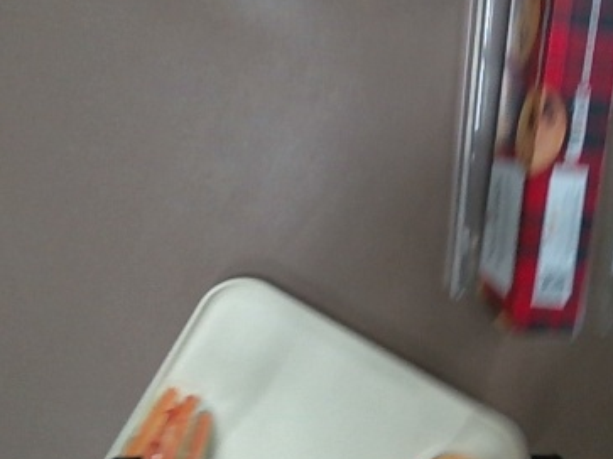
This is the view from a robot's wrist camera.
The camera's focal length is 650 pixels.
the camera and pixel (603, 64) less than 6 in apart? No
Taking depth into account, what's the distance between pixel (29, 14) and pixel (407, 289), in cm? Roughly 31.4 cm.
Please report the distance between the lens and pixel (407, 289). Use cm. Estimated at 46.1 cm.
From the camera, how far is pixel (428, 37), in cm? About 43.5 cm.
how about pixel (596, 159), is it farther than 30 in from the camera No
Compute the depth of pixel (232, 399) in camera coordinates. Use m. 0.480 m or so.
